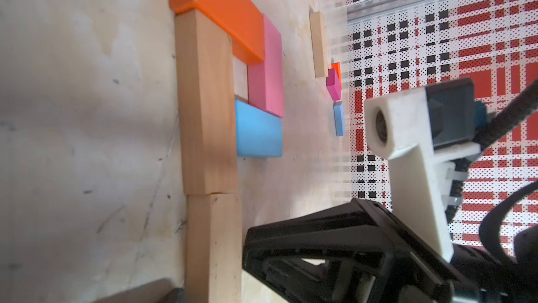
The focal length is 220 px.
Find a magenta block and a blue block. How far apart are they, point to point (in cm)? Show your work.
Magenta block: pixel (265, 82), depth: about 14.7 cm
Blue block: pixel (259, 126), depth: about 13.8 cm
Gap in the image plane: about 3.0 cm
Depth gap = 14.7 - 13.8 = 0.9 cm
Distance = sqrt(gap in the image plane^2 + depth gap^2) = sqrt(3.0^2 + 0.9^2) = 3.1 cm
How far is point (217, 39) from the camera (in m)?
0.105
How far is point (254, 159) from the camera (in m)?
0.158
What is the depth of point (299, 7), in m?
0.257
